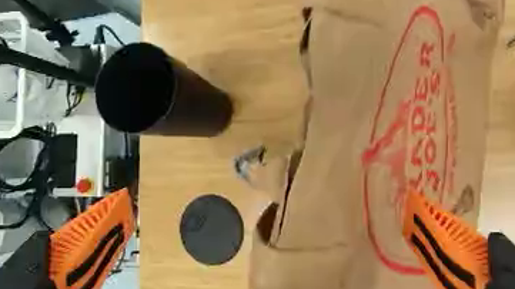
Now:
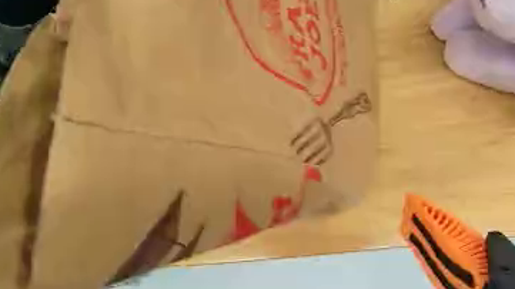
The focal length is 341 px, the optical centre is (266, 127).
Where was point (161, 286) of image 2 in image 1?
hidden
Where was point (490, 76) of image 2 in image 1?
out of view
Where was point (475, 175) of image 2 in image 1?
out of view
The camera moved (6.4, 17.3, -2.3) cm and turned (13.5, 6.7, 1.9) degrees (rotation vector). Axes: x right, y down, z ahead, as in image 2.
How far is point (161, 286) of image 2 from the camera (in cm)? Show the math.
In image 1: hidden, so can't triangulate
Depth ~ 107.1 cm
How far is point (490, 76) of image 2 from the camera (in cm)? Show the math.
In image 1: out of view, so can't triangulate
Depth ~ 36.4 cm
